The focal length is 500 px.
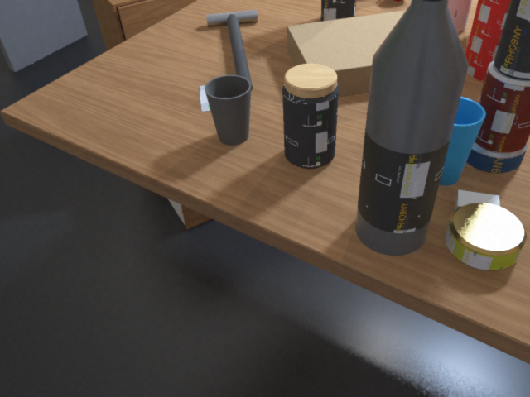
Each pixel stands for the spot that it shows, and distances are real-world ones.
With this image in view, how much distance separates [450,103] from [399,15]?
582 millimetres

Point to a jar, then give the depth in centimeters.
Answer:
(310, 115), 66.2 centimeters

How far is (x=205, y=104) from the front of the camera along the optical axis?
2.863 ft

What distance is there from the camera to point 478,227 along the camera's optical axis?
0.584 m

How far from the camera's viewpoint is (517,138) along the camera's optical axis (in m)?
0.658

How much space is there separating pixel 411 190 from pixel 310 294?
111.3 cm

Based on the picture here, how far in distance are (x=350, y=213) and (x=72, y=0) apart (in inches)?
112.25

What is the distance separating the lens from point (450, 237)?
590 mm

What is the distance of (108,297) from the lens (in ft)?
5.352

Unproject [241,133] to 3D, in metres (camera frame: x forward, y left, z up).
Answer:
(0.770, 0.036, 0.100)

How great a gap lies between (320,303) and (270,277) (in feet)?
0.625

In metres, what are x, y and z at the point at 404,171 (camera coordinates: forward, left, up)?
(0.515, -0.143, 0.028)

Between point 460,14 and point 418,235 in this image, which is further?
point 460,14

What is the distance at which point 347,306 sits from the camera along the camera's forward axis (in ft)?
5.113

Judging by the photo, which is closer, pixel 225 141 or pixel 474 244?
pixel 474 244

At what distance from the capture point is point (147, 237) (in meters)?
1.818

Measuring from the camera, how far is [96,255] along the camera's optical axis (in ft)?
5.793

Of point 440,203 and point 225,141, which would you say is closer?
point 440,203
